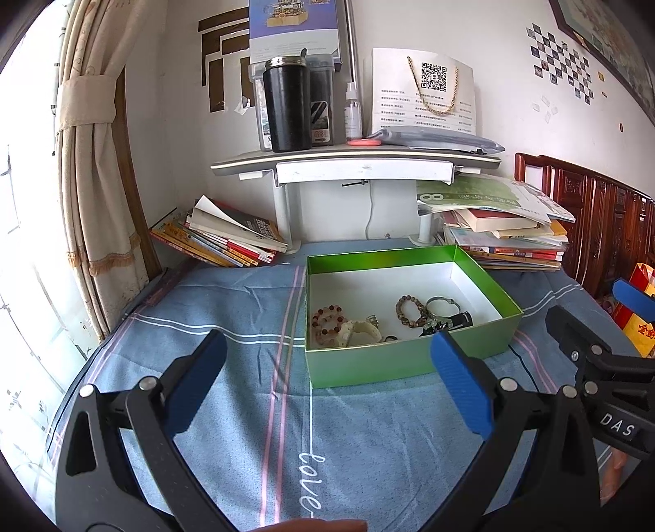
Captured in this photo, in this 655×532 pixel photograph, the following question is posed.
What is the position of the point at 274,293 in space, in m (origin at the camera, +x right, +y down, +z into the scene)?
(-0.096, 0.061, 0.451)

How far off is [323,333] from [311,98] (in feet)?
1.283

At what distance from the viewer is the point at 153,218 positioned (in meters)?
0.497

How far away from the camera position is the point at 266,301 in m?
0.429

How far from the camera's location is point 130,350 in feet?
1.020

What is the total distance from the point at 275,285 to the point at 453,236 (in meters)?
0.353

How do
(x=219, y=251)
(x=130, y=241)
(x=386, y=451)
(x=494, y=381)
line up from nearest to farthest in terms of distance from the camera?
(x=494, y=381) < (x=386, y=451) < (x=130, y=241) < (x=219, y=251)

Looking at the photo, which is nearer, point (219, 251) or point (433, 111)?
point (433, 111)

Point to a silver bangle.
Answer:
(442, 304)

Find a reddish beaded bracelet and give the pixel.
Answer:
(327, 320)

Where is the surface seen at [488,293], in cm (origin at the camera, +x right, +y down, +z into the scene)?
(24.7, 5.2, 32.6)

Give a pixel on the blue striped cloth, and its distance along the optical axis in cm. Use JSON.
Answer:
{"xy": [230, 409], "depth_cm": 24.1}

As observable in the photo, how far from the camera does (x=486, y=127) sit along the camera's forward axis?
20.30 inches

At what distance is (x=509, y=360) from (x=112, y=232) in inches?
27.12

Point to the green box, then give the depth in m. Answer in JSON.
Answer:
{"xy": [410, 360], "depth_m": 0.255}

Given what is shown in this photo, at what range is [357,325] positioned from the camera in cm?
32.9

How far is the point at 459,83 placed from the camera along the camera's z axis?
0.374 metres

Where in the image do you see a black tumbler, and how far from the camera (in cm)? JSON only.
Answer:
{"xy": [285, 107], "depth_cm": 32.3}

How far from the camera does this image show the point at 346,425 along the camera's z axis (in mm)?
227

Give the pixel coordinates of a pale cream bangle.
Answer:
(362,327)

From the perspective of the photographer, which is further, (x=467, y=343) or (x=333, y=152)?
(x=333, y=152)

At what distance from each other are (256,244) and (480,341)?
442 mm

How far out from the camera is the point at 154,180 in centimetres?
49.6
